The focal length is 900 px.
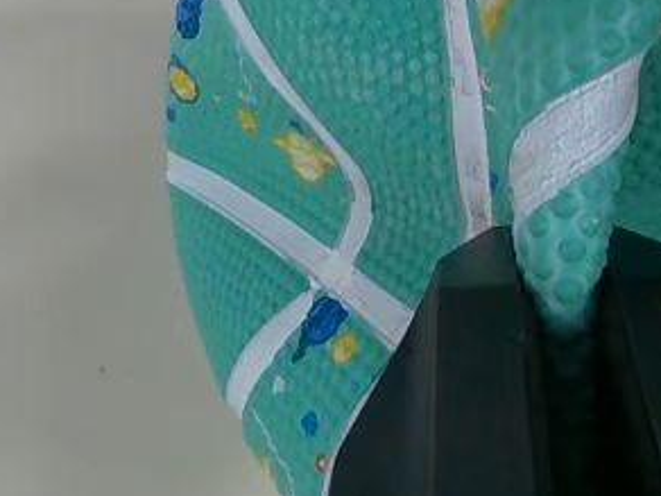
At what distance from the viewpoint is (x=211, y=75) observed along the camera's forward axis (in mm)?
133

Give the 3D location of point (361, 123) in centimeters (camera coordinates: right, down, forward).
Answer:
(0.4, -1.6, 11.2)

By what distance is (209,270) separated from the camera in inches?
5.71

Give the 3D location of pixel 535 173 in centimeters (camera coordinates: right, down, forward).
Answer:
(1.7, -0.6, 7.4)

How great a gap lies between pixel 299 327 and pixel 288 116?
0.099ft

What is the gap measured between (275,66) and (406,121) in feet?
0.077

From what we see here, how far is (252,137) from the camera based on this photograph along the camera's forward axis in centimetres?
13.0

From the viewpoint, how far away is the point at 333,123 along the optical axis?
11.6 centimetres

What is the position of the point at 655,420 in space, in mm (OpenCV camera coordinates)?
(23, 12, 62)

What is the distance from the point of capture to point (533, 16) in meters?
0.075

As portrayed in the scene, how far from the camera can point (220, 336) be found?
0.145 metres

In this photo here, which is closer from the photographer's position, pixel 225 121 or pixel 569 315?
pixel 569 315

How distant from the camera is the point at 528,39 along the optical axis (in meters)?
0.076

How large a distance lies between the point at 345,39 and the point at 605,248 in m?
0.048

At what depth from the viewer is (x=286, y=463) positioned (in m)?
0.135

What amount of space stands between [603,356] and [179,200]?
91 mm

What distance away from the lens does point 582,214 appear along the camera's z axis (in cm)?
7.3

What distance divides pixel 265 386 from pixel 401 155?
0.152 feet
